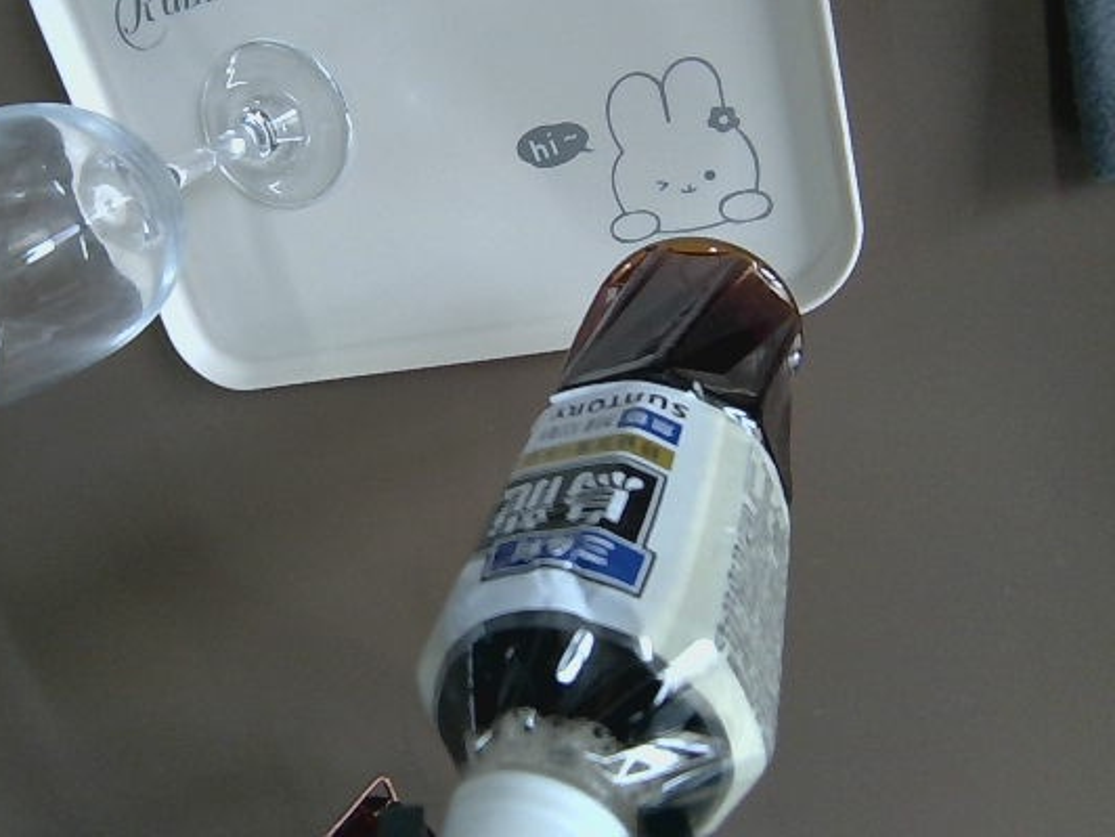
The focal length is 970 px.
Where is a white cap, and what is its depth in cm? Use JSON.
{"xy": [497, 804], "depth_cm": 14.8}
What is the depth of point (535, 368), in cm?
41.4
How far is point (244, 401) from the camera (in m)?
0.478
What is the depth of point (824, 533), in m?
0.400
